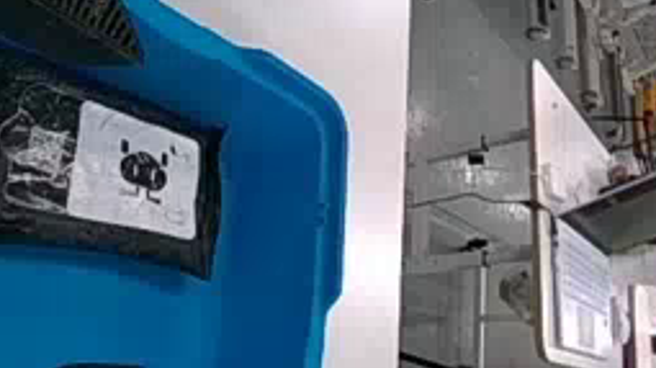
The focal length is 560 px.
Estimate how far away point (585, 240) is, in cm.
119.0
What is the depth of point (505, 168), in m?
2.802
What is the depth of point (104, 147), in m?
0.258
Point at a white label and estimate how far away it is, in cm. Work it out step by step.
Pixel: (140, 160)
Endpoints: (76, 158), (197, 182)
Size in the image = √((197 - 76)² + (182 - 158)²) = 123 px
Physical size ≈ 6.2 cm
Distance from the camera = focal length · physical size / size in the image = 560 · 6.2 / 123 = 28.2 cm
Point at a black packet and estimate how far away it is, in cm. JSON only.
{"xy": [78, 171], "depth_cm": 24.7}
